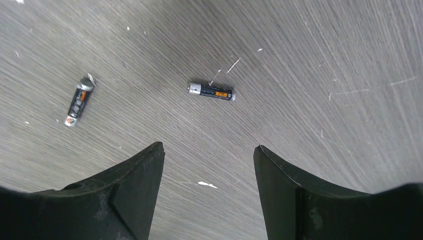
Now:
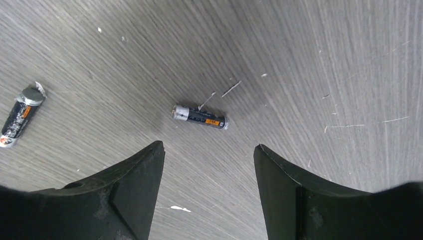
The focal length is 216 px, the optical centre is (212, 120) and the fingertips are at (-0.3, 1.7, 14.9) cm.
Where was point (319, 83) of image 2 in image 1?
[313, 52]
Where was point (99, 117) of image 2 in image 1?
[132, 99]
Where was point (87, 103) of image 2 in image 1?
[123, 88]
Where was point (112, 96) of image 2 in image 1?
[141, 80]
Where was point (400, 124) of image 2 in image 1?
[410, 86]
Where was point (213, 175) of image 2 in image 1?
[232, 148]
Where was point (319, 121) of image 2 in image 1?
[321, 88]
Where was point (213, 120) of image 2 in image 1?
[222, 93]
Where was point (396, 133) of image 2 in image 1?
[408, 96]
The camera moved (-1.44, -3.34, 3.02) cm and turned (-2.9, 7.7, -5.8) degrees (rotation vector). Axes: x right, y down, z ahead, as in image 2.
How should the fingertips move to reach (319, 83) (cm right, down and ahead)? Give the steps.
Match in image 1: (313, 52)
Lens distortion: small
Without the rotation = (313, 52) rotated by (2.9, -7.7, 5.8) degrees = (287, 53)
Parallax in x = 287 − 319 = -32 px
Pixels from centre = 287 − 212 = 75 px
Depth = (focal length × move right − pixels from centre × move ahead) / parallax = (216 × (-1.44) − 75 × 3.02) / (-32) = (-311.04 − 226.5) / (-32) = -537.54 / (-32) = 16.8 cm
Right of the camera = (x − centre x) × depth / focal length = (319 − 212) × 16.8 / 216 = 8.3 cm
Down from the camera = (y − centre y) × depth / focal length = (83 − 120) × 16.8 / 216 = -2.9 cm
Offset = (right, down, depth) − fingertips = (8.3, -2.9, 16.8) − (-0.3, 1.7, 14.9) = (8.6, -4.6, 1.9) cm
If I closed now, would that point be between the fingertips? no
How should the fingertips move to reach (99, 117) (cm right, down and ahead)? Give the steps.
Match in image 1: (132, 99)
Lens distortion: small
Without the rotation = (132, 99) rotated by (2.9, -7.7, 5.8) degrees = (100, 76)
Parallax in y = 76 − 117 = -41 px
Pixels from centre = 76 − 120 = -44 px
Depth = (focal length × move down − pixels from centre × move ahead) / parallax = (216 × (-3.34) − (-44) × 3.02) / (-41) = (-721.44 − (-132.88)) / (-41) = -588.56 / (-41) = 14.4 cm
Right of the camera = (x − centre x) × depth / focal length = (99 − 212) × 14.4 / 216 = -7.5 cm
Down from the camera = (y − centre y) × depth / focal length = (117 − 120) × 14.4 / 216 = -0.2 cm
Offset = (right, down, depth) − fingertips = (-7.5, -0.2, 14.4) − (-0.3, 1.7, 14.9) = (-7.2, -1.9, -0.5) cm
If I closed now, would that point be between the fingertips? no
